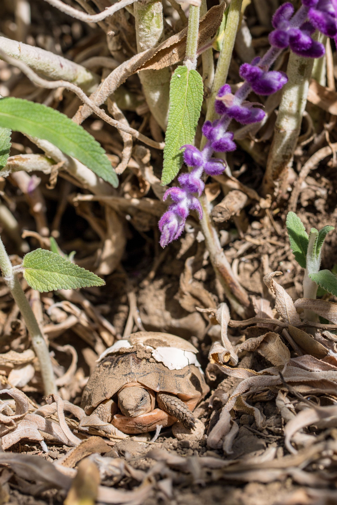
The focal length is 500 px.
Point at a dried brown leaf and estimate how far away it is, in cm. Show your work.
Location: (153, 59)
Opposite edges: (74, 115), (224, 8)
Span in pixels = sqrt((224 - 74)^2 + (115 - 8)^2) = 184 px
Real span: about 5.8 cm
Distance = focal length * real span / span in pixels = 500 * 5.8 / 184 = 15.8 cm
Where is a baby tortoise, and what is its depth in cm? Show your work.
Location: (144, 385)
Opposite edges: (84, 409), (198, 362)
Span in pixels = sqrt((198 - 84)^2 + (409 - 362)^2) = 123 px
Real span: about 4.2 cm
Distance = focal length * real span / span in pixels = 500 * 4.2 / 123 = 17.1 cm
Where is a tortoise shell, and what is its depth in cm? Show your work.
Location: (145, 373)
Opposite edges: (89, 377), (198, 368)
Span in pixels = sqrt((198 - 89)^2 + (377 - 368)^2) = 109 px
Real span: about 3.8 cm
Distance = focal length * real span / span in pixels = 500 * 3.8 / 109 = 17.4 cm
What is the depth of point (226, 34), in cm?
15.2
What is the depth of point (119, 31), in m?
0.17
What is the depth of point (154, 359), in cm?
17.3
